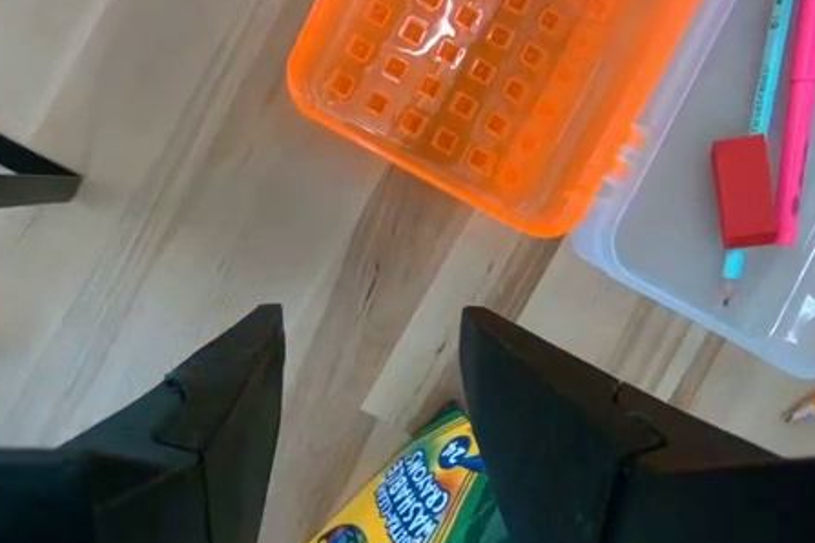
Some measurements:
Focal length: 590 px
1. Should a hand pushing the teal-green pencil at x=766, y=73 toward the gripper rest on its right side, camera's view?
yes
2. Reading the photo as a north-up map, which of the teal-green pencil at x=766, y=73 or the small red eraser at x=742, y=190 would you reach first when walking in from its northern edge?
the teal-green pencil
